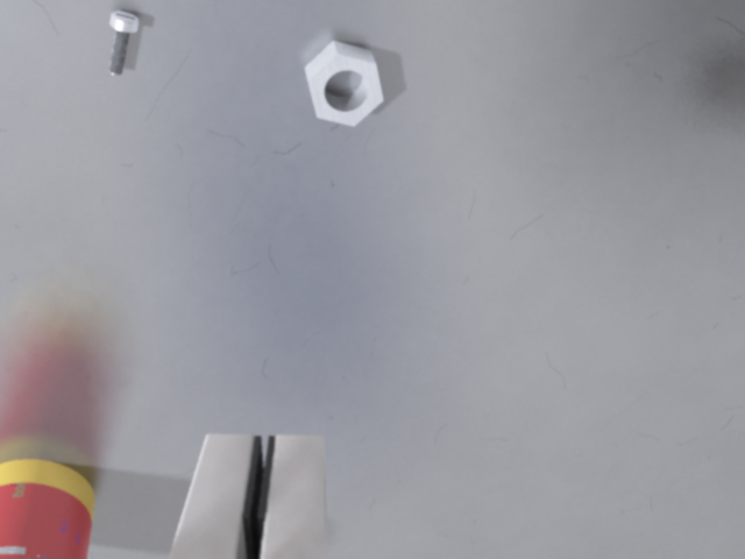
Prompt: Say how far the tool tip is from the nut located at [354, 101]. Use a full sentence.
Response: Right now, the nut located at [354, 101] is 211 mm from the gripper tips.

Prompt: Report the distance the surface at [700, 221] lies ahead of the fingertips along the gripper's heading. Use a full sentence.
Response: Depth-wise, along the approach, the surface at [700, 221] lies in front of the fingers by 245 mm.

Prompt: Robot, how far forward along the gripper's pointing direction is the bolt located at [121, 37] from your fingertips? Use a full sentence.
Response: Ignoring sideways offset, the bolt located at [121, 37] is ahead of the fingertips along the approach axis by 197 mm.

